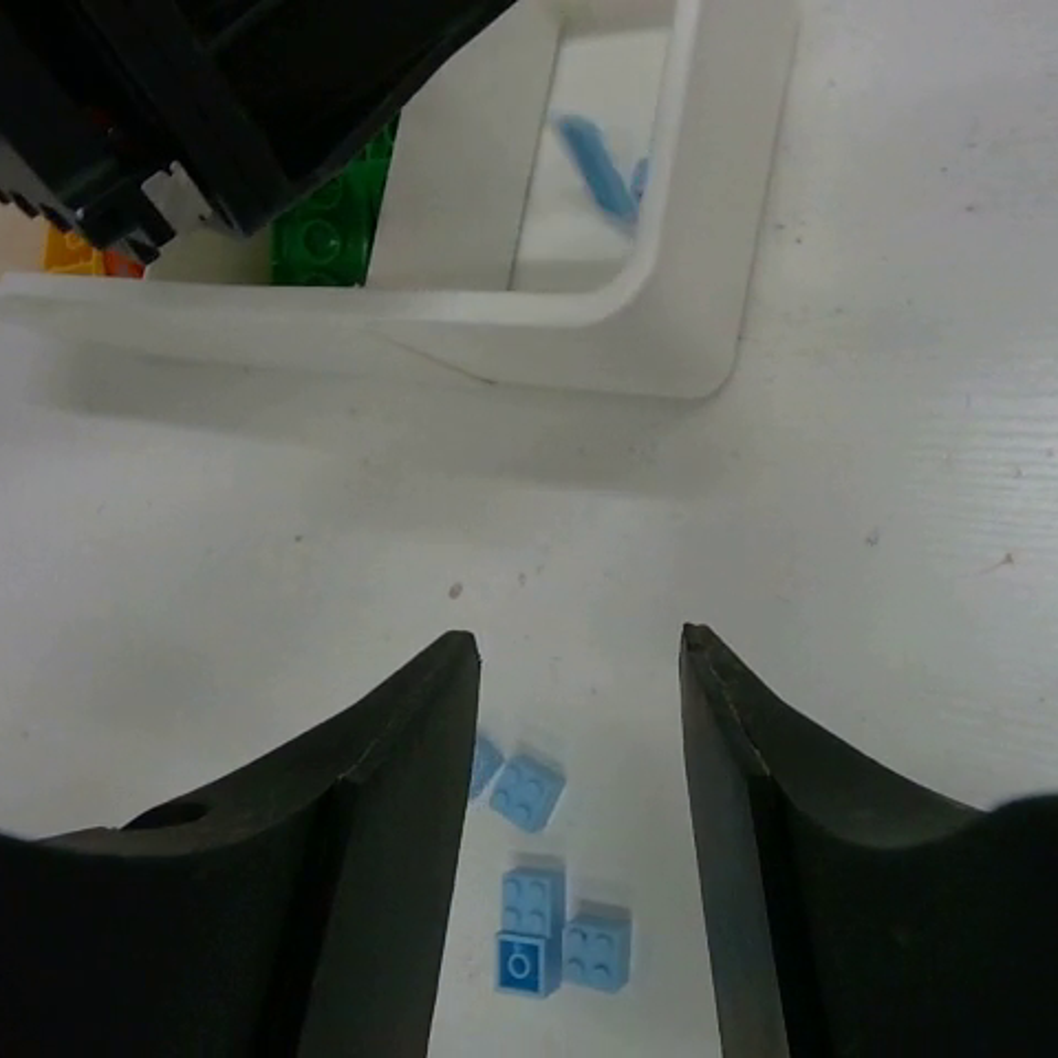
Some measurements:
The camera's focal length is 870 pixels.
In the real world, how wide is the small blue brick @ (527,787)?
1.8 centimetres
